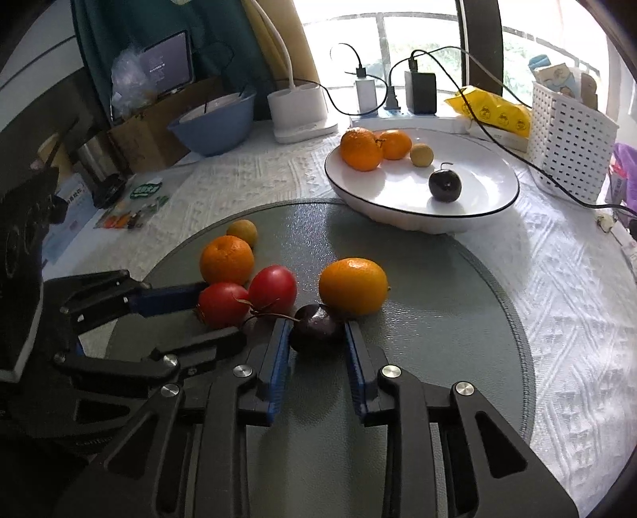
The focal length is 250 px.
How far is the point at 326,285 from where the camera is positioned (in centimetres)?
13.0

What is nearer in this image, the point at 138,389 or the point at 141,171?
the point at 138,389

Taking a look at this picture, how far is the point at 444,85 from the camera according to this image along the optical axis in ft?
4.219

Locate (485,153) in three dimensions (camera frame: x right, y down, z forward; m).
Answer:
(0.176, -0.110, 0.190)

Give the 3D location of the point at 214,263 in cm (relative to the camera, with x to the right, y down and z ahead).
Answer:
(-6.5, 0.1, 15.1)

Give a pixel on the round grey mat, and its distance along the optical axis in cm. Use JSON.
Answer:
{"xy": [446, 318], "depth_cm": 12.3}

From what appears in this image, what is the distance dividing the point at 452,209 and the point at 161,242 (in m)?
0.288

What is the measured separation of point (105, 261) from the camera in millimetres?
241

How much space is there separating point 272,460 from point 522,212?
26.2cm

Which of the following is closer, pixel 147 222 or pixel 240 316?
pixel 240 316

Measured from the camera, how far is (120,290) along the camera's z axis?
0.121 m

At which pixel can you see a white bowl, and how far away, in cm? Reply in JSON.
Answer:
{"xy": [477, 215], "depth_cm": 12.4}

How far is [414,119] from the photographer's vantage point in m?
0.282

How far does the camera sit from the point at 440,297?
0.133 metres

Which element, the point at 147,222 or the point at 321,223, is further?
the point at 147,222

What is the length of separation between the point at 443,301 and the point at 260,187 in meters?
0.220

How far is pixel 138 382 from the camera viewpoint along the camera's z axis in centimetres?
7.5

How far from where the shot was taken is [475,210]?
162 millimetres

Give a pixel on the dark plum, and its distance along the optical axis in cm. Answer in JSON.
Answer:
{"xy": [316, 327], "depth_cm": 11.0}

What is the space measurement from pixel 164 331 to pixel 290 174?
0.689 ft
